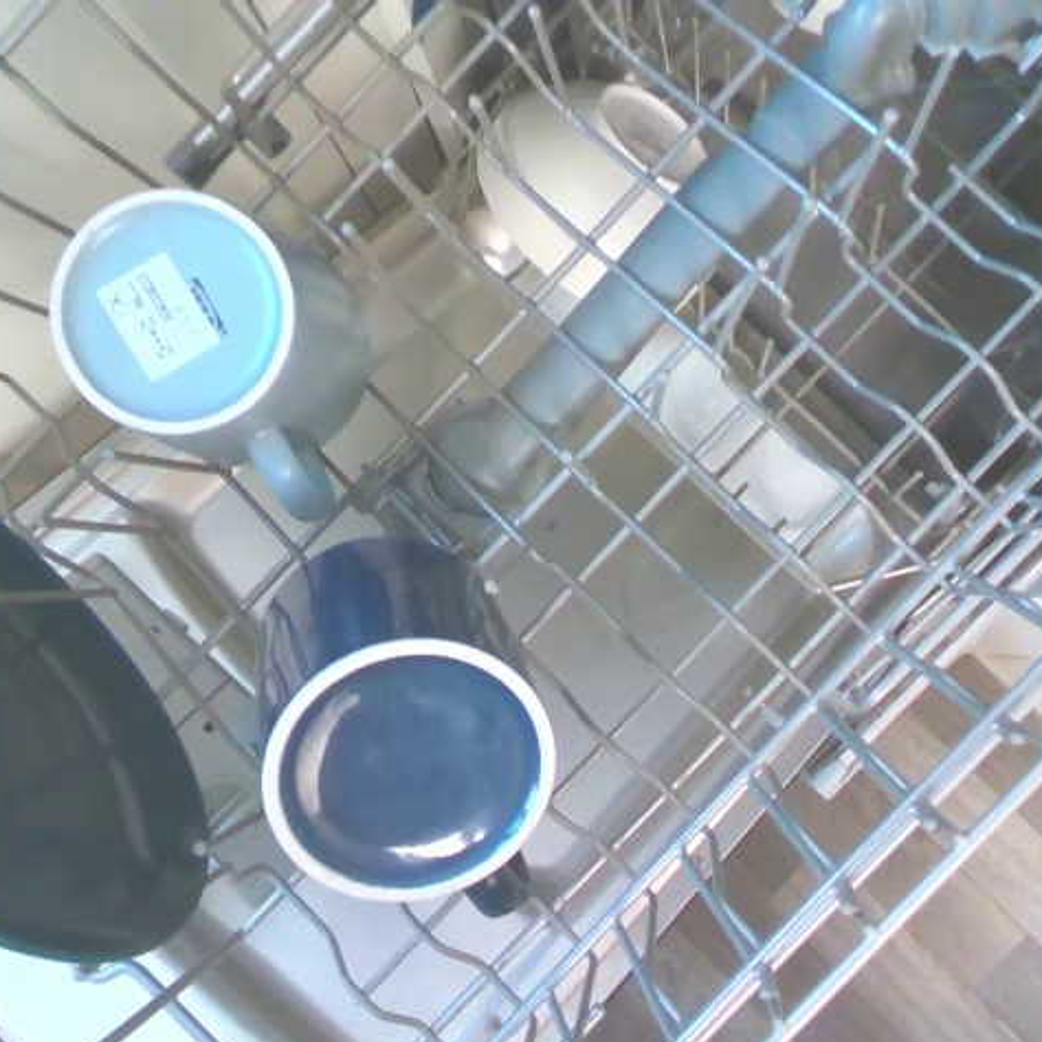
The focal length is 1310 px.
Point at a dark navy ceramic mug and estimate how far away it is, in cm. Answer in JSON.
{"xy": [407, 752], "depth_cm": 38.3}
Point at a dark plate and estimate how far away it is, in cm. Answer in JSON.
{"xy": [36, 814], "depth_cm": 40.8}
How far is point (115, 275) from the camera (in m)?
0.414
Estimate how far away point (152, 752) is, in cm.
47.1
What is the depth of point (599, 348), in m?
0.484
